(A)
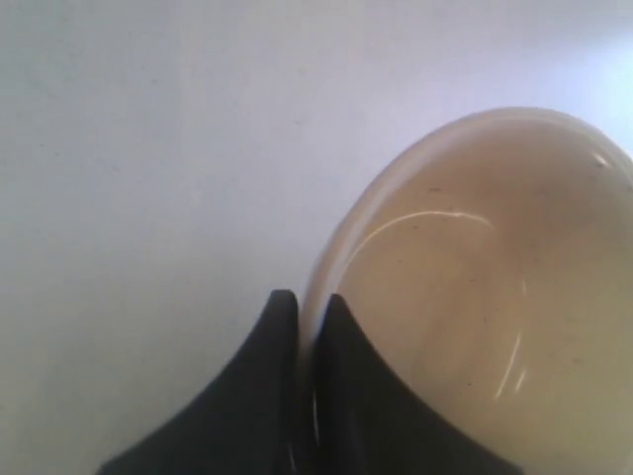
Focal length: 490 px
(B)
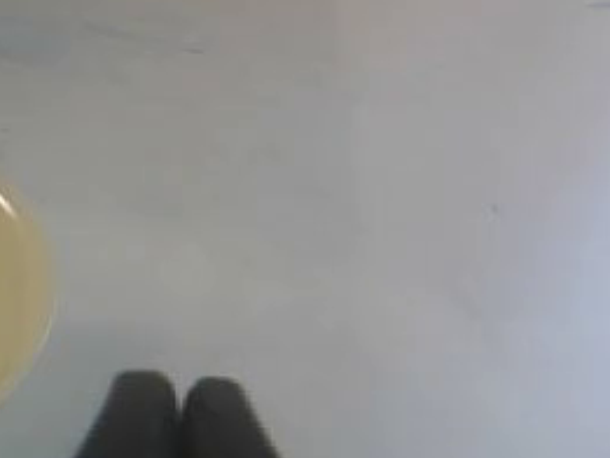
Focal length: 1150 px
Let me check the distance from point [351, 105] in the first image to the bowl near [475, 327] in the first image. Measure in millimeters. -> Approx. 110 mm
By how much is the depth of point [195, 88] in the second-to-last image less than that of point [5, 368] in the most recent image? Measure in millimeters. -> 92 mm
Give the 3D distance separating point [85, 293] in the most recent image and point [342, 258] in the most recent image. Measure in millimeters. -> Approx. 95 mm
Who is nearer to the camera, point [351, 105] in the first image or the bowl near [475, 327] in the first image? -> The bowl near [475, 327] in the first image
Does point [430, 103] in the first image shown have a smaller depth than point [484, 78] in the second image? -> Yes
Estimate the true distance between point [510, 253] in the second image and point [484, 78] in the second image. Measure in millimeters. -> Approx. 129 mm
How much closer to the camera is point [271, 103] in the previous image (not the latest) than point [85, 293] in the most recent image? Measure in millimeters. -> 170 mm
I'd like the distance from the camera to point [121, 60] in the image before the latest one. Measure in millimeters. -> Approx. 171 mm
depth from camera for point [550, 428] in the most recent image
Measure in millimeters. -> Approx. 369 mm
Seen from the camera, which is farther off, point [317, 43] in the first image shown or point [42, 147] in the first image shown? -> Point [317, 43] in the first image shown
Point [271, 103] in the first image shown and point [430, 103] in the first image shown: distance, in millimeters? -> Approx. 90 mm
